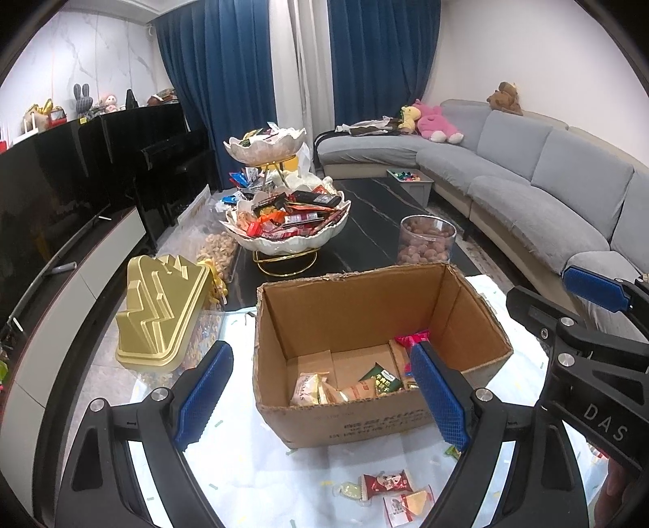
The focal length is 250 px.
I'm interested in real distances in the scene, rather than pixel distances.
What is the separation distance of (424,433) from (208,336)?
0.35 m

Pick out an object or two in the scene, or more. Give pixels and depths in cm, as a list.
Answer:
- two-tier shell-shaped dish (290, 240): 43.9 cm
- red packet (383, 483): 20.0 cm
- open cardboard box (365, 425): 20.7 cm
- candy tub (162, 309): 28.8 cm

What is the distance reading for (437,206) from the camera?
1.66 metres

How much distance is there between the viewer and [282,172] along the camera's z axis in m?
0.85

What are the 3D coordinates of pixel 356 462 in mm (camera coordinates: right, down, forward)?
(42, 225, 239)

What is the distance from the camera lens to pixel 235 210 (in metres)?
0.54

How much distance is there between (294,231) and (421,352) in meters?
0.41

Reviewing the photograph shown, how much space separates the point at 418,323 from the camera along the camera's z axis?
34.5 cm

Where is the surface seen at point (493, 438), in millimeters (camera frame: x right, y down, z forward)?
(51, 48, 49)

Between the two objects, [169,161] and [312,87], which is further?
[312,87]

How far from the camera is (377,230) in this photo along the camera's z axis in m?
0.66

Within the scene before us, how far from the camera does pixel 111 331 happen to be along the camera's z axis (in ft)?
3.13

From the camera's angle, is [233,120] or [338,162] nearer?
[338,162]

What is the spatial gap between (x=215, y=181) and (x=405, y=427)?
270.3cm

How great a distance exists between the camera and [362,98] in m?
2.10

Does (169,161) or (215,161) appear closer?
(169,161)

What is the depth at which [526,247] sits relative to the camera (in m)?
0.76

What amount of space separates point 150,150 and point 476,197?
6.399 ft
